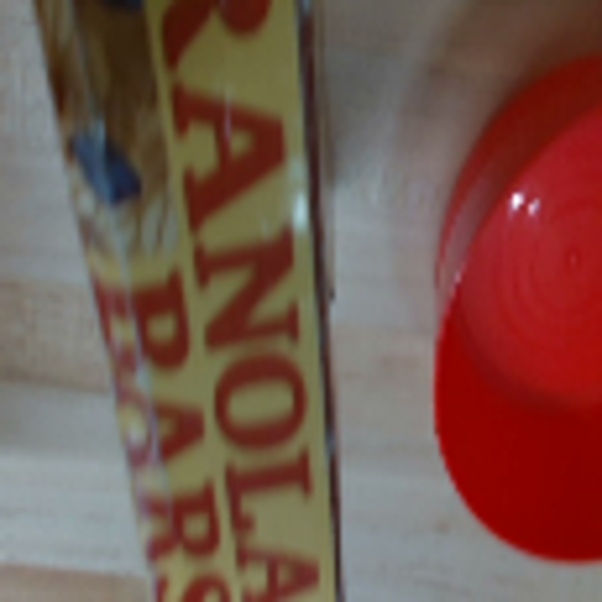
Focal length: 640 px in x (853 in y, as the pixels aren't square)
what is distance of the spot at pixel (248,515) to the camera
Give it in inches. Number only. 4.4
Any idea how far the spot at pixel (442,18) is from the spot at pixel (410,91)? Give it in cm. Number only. 1.9
